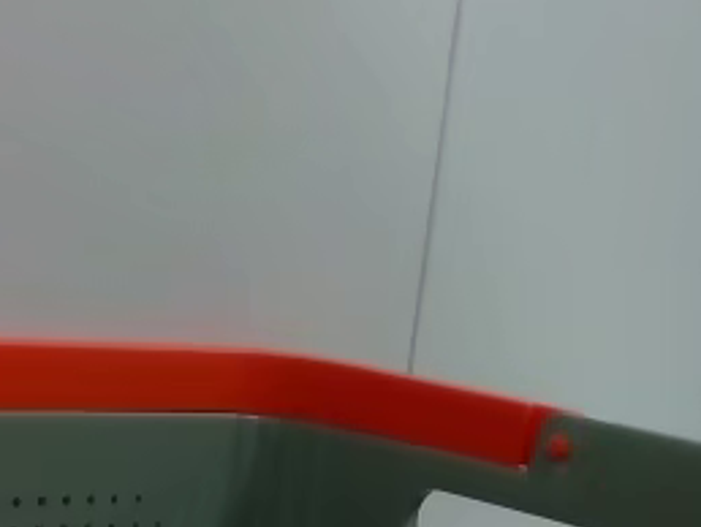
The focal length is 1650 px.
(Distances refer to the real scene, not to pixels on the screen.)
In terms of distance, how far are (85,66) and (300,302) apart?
0.141 metres

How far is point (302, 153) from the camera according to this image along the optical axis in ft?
2.107

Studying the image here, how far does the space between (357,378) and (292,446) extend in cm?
3.6

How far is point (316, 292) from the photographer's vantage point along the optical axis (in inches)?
25.95

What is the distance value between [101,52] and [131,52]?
13 mm

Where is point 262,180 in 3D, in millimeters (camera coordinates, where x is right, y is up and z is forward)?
(-33, 31, 628)

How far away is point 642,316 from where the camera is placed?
2.752 ft

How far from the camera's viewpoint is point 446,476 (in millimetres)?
584

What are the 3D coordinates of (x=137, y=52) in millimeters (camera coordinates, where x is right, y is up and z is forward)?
(-73, 72, 577)

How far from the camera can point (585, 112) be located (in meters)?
0.777

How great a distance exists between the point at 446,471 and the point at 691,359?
1.083 ft

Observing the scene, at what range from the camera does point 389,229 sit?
2.249ft

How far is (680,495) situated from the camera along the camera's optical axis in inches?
20.63

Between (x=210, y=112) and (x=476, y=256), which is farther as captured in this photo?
(x=476, y=256)

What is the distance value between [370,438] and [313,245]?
0.090 metres

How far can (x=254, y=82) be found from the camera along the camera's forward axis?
619 millimetres

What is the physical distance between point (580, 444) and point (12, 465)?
0.623 ft

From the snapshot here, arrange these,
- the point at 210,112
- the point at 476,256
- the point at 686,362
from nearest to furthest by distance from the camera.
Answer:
the point at 210,112, the point at 476,256, the point at 686,362

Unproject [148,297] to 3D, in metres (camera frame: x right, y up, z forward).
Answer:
(-0.073, -0.012, 0.595)

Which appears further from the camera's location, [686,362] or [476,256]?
[686,362]

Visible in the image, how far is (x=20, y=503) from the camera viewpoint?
549 millimetres

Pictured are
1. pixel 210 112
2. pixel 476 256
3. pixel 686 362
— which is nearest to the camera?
pixel 210 112

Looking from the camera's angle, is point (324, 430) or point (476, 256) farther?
point (476, 256)
